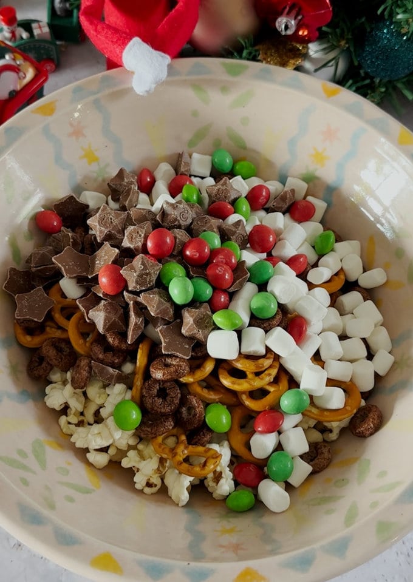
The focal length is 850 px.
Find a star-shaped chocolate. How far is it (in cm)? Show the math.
Pixel: (197, 322)
Endpoints: (197, 307), (198, 341)
Size in pixels = √((198 − 197)² + (341 − 307)²) = 34 px
Actual size ≈ 1.6 cm
Depth = focal length × actual size / size in pixels = 850 × 1.6 / 34 = 40.0 cm
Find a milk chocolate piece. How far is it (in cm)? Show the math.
Pixel: (135, 321)
Endpoints: (132, 343), (135, 301)
Size in pixels = √((135 − 132)² + (343 − 301)²) = 42 px
Actual size ≈ 1.9 cm
Depth = focal length × actual size / size in pixels = 850 × 1.9 / 42 = 38.5 cm
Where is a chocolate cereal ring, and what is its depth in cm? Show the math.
Pixel: (190, 412)
Endpoints: (188, 429), (192, 394)
Size in pixels = √((192 − 188)² + (429 − 394)²) = 35 px
Actual size ≈ 1.7 cm
Depth = focal length × actual size / size in pixels = 850 × 1.7 / 35 = 41.3 cm
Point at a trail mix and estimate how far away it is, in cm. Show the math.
Pixel: (203, 328)
Endpoints: (42, 246), (379, 422)
Size in pixels = √((379 − 42)² + (422 − 246)²) = 380 px
Actual size ≈ 18.0 cm
Depth = focal length × actual size / size in pixels = 850 × 18.0 / 380 = 40.3 cm
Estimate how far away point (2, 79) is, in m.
0.468
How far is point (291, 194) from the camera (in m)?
0.447
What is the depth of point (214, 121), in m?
0.452
